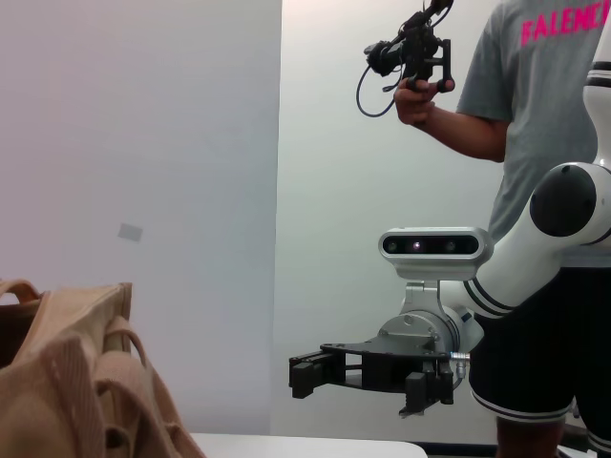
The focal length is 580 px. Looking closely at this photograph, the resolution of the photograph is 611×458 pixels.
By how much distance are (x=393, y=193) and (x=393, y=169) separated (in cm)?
9.6

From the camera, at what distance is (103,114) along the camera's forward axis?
0.89 metres

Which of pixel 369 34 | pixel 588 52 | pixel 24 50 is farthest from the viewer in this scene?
pixel 369 34

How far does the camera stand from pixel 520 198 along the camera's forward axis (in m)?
1.17

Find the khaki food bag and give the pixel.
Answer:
[67,382]

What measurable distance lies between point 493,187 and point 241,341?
1.73 m

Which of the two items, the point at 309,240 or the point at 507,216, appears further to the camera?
the point at 309,240

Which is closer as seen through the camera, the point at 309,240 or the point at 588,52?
the point at 588,52

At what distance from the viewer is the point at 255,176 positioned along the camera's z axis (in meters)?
0.93

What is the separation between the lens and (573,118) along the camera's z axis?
1.10m

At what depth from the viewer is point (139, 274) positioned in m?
0.91

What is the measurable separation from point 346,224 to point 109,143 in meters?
1.52

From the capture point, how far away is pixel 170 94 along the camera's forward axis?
0.90m

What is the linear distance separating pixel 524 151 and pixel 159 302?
771 mm

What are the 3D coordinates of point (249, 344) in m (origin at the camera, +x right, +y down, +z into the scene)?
(-0.079, 0.182, 0.933)

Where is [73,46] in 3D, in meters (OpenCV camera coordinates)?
(-0.338, -0.280, 0.884)

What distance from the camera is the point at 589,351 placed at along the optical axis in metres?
1.11

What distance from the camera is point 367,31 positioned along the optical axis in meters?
2.30
